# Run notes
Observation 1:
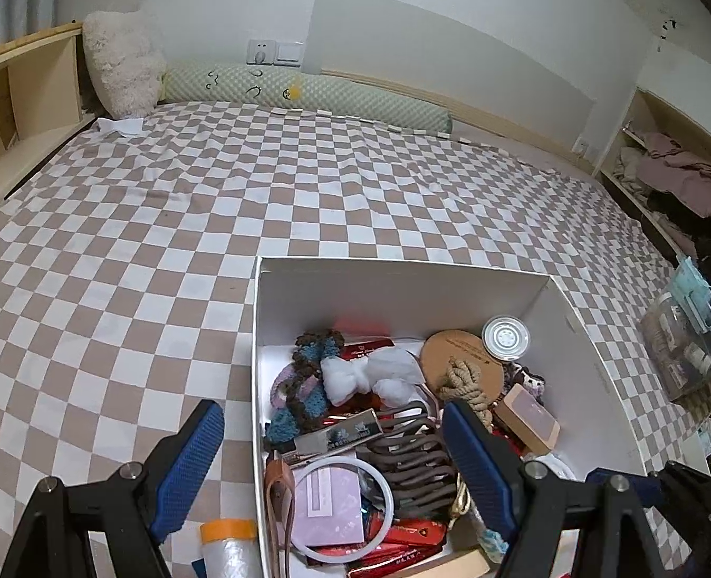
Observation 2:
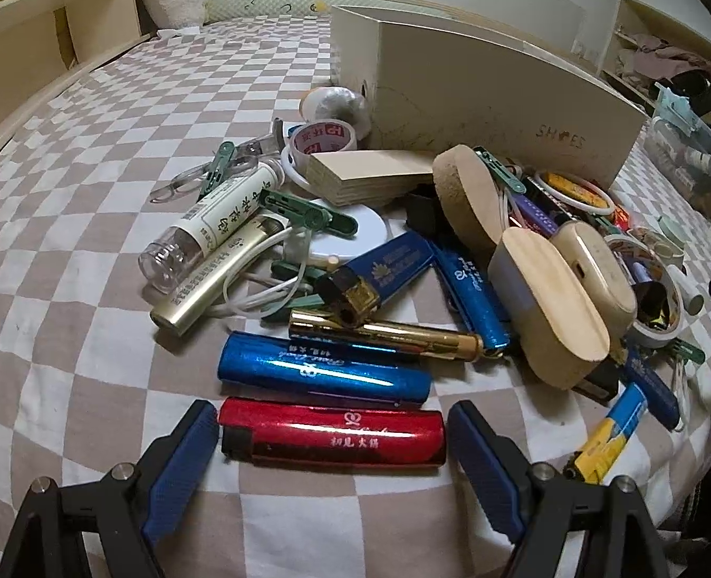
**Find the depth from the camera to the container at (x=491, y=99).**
0.204 metres.

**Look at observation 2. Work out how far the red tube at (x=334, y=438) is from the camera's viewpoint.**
0.098 metres.

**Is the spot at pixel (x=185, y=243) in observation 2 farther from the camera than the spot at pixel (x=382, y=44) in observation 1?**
Nope.

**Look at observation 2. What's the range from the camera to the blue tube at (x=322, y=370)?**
0.115 metres.

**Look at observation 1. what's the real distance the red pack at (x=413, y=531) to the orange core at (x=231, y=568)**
0.135 metres.

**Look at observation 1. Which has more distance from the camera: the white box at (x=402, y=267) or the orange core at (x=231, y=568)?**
The white box.

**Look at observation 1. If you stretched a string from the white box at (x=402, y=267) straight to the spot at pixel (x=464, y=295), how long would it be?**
0.084 metres.

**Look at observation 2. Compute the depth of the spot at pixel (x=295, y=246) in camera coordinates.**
0.148 metres.

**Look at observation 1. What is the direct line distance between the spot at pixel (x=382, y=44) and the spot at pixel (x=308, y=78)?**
0.273 metres.

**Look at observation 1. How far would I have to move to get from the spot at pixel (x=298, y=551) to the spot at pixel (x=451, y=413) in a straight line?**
0.187 metres.

